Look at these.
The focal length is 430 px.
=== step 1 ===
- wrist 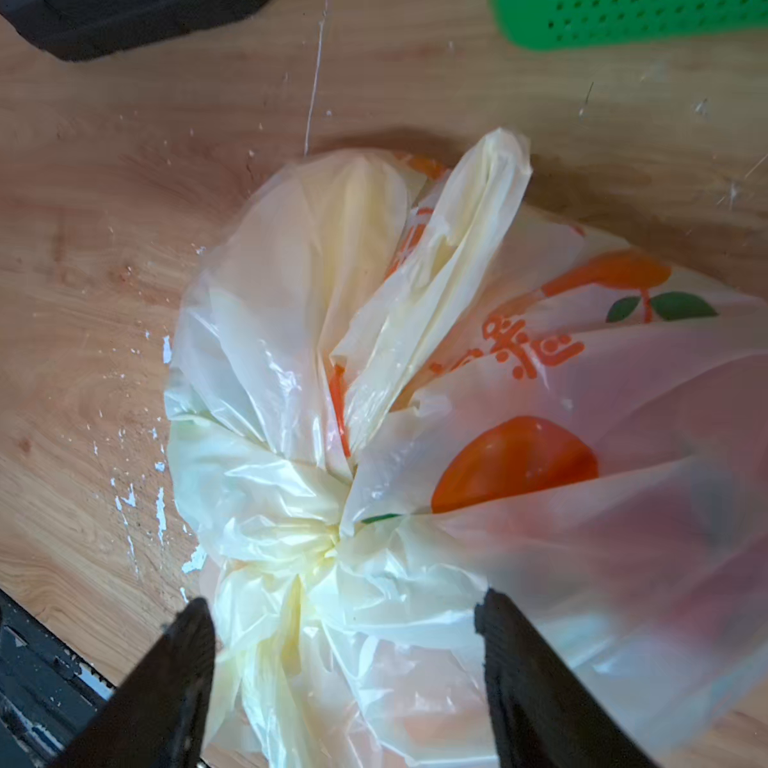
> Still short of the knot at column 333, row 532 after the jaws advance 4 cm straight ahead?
yes
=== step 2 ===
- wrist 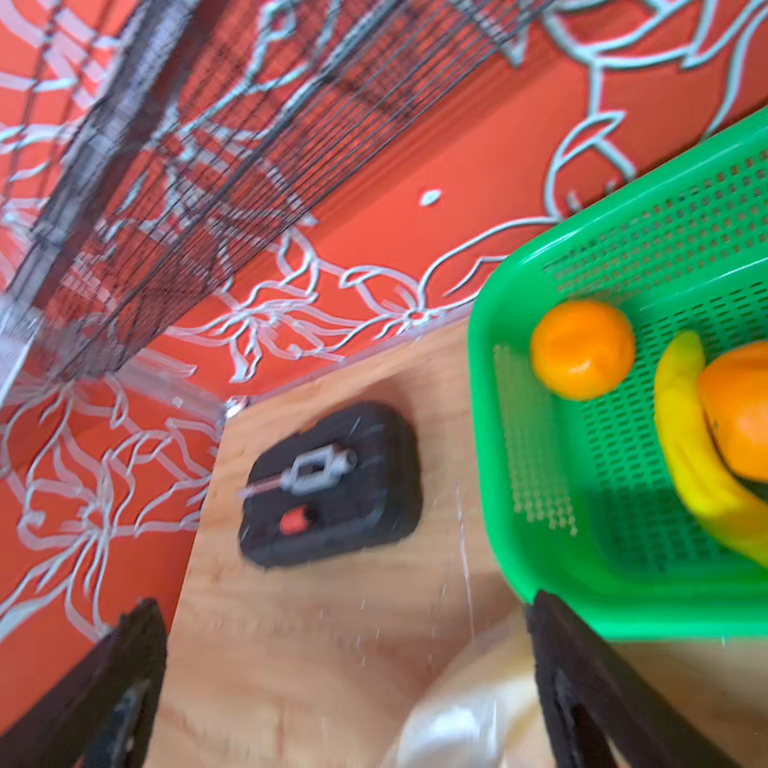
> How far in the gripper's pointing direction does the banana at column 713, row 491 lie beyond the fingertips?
about 13.3 cm
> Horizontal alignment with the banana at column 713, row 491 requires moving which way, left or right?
right
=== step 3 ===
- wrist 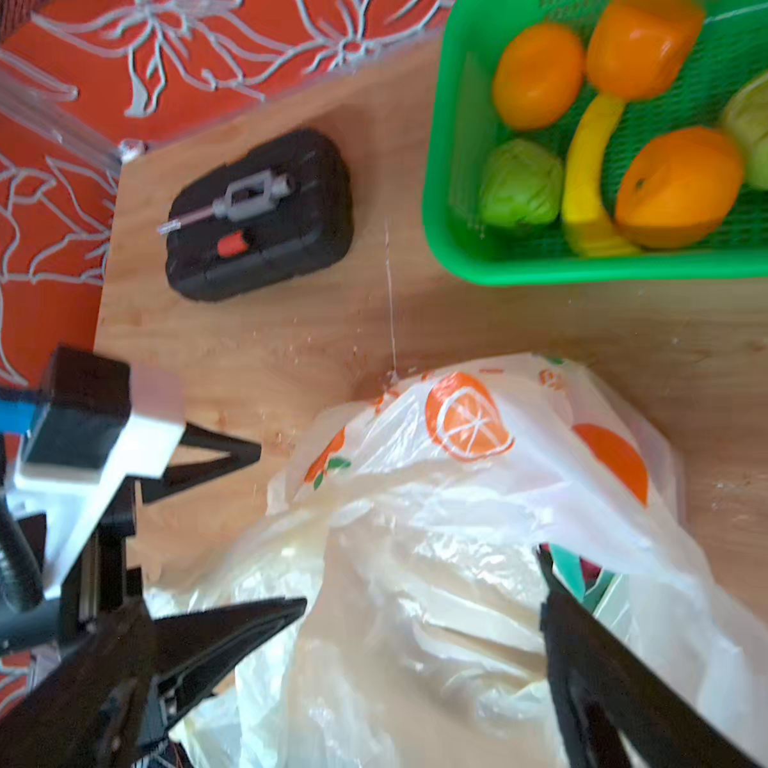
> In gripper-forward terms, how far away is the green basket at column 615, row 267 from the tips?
about 20.6 cm
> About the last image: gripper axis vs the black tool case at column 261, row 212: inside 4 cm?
no
